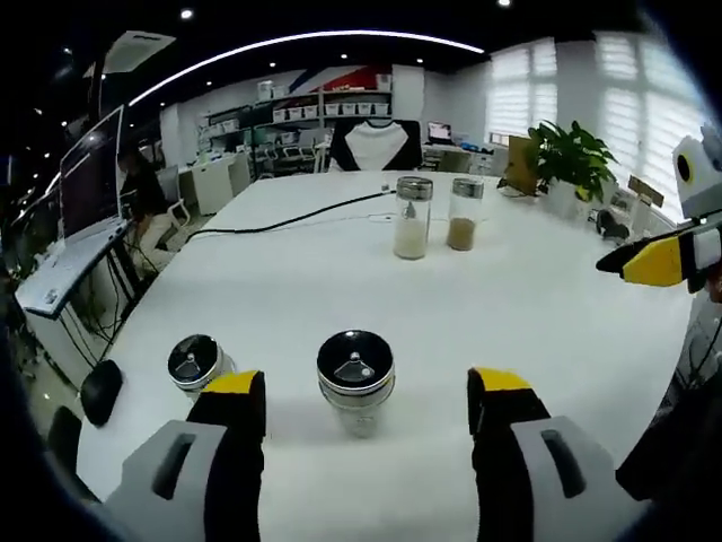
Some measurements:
Along the viewing direction, how far away is the spot at pixel (x=439, y=298)? -> Around 29.7 cm.
Estimate, in the real 3D scene, the distance from the spot at pixel (x=439, y=298) to the spot at pixel (x=298, y=391). -> Around 20.3 cm, point to point.
Looking at this photo, what's the depth of the spot at pixel (x=298, y=391)? -> 18.9 cm.
Distance from camera to the spot at pixel (x=228, y=156) minus distance to the spot at pixel (x=193, y=384): what is it? -> by 275.1 cm
From where this photo was taken, how far away is the spot at pixel (x=466, y=101)? -> I'd estimate 348.9 cm.
Which sits further from the lens, the spot at pixel (x=325, y=367) or the spot at pixel (x=410, y=210)? -> The spot at pixel (x=410, y=210), by depth.
Could you tell me how far apart the spot at pixel (x=466, y=101) and the spot at pixel (x=193, y=384) really are? -> The distance is about 516.4 cm.
